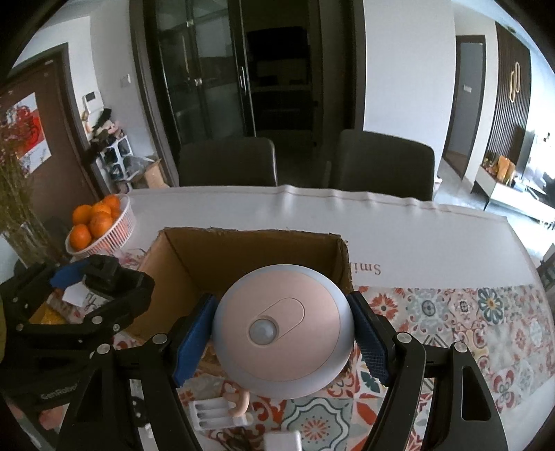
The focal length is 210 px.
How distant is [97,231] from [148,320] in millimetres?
345

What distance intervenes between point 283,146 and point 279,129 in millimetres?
528

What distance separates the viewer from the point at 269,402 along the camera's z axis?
226 mm

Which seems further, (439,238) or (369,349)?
(439,238)

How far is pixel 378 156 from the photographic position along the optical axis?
2.081 ft

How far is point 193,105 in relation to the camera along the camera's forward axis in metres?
1.275

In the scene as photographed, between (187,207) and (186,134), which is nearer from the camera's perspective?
(187,207)

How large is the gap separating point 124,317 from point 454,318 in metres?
0.451

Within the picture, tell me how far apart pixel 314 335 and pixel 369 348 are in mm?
25

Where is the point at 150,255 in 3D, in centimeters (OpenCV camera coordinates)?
(-16.1, 2.1, 23.0)

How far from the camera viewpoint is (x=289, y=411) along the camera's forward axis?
21.5cm

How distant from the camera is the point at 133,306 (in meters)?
0.107

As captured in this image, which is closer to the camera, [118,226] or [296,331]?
[296,331]

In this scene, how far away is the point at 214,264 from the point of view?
27.6 centimetres

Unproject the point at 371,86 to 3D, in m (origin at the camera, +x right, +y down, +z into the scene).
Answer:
(0.515, -0.869, 0.906)

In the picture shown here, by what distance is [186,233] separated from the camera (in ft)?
0.795

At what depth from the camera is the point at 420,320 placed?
0.931 ft

